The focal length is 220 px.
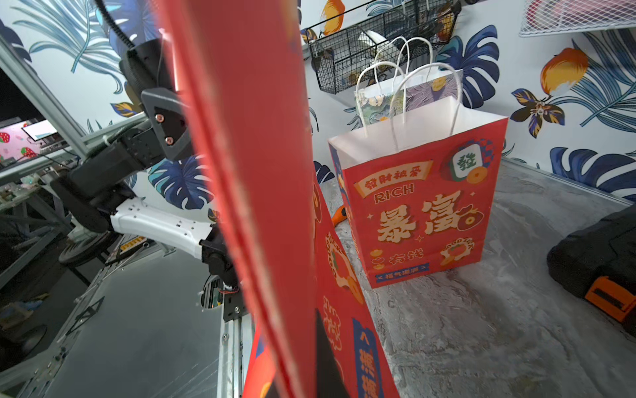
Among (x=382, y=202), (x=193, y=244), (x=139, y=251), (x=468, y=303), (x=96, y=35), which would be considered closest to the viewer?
(x=382, y=202)

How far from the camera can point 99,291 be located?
2.365ft

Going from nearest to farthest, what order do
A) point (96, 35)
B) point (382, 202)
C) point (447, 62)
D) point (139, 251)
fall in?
point (382, 202), point (96, 35), point (447, 62), point (139, 251)

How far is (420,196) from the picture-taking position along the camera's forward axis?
1.087 ft

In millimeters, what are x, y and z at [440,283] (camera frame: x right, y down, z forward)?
(247, 153, 413)

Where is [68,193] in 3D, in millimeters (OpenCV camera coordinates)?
(-440, -1, 407)

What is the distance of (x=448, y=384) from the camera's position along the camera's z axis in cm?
30.5

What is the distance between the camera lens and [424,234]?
373 millimetres

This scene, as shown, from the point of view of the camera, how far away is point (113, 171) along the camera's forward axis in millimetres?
395

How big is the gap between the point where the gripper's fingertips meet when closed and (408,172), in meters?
0.264

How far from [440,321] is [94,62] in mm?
901

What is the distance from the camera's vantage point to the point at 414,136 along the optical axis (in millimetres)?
379

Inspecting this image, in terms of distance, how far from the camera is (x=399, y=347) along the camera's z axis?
35.6 cm

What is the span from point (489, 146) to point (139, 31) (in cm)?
75.1

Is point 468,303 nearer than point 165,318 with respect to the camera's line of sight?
Yes

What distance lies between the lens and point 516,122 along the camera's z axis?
584 mm

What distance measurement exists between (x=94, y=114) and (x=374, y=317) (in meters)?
0.809

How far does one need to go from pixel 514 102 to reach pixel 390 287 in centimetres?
55.2

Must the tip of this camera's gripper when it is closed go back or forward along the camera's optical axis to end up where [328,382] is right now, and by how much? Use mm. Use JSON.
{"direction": "back", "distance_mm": 36}

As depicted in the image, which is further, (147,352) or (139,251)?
(139,251)

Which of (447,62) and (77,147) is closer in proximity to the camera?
(77,147)

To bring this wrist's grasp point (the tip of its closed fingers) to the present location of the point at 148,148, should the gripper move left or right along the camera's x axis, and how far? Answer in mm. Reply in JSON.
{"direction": "left", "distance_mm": 252}

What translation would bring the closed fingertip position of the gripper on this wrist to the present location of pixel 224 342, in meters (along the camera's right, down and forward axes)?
(-0.171, 0.230, 0.358)

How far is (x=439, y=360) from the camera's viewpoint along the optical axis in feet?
1.075

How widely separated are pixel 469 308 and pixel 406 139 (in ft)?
0.923

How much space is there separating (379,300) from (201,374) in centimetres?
35.8

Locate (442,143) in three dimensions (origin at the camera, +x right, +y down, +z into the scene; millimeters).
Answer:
(172, -61, 284)
